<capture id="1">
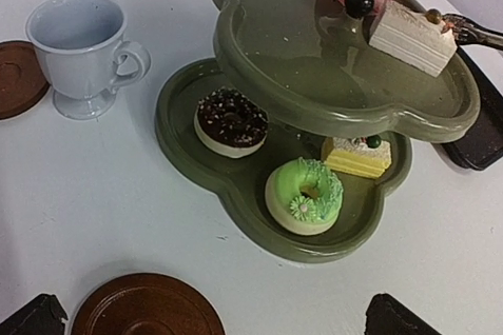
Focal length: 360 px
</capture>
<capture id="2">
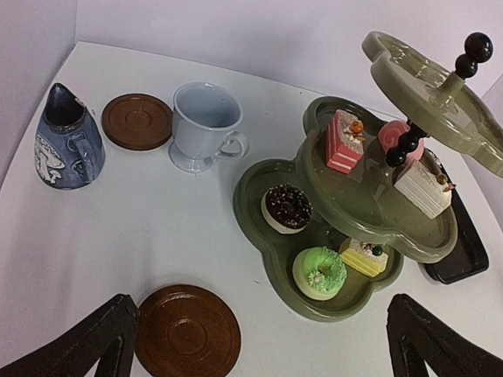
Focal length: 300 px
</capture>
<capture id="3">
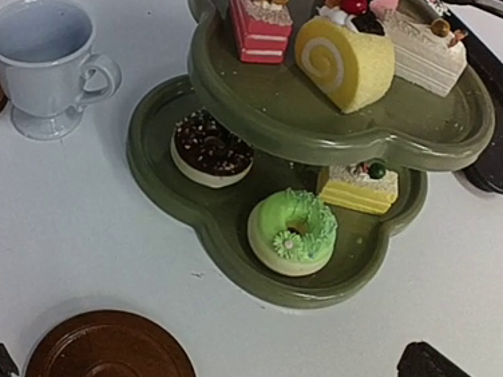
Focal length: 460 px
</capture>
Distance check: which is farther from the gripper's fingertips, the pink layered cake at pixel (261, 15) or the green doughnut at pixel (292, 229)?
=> the green doughnut
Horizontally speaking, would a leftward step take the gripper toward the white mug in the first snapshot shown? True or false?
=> true
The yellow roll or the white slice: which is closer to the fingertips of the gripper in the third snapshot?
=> the yellow roll
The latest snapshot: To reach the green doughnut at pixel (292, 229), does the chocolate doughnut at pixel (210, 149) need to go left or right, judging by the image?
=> right
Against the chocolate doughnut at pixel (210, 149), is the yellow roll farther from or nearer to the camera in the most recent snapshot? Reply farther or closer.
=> closer
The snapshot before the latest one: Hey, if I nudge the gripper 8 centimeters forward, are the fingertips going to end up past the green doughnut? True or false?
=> false
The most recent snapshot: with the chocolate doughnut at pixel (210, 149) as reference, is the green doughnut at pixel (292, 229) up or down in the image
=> down
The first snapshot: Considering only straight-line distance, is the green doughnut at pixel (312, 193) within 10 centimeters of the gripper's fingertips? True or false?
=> false
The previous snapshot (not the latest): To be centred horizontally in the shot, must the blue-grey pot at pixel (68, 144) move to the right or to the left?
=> right
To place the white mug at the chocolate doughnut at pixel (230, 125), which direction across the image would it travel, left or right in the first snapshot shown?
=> right
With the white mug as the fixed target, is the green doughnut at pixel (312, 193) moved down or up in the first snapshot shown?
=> up
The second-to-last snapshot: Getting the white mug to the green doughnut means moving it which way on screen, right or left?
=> right
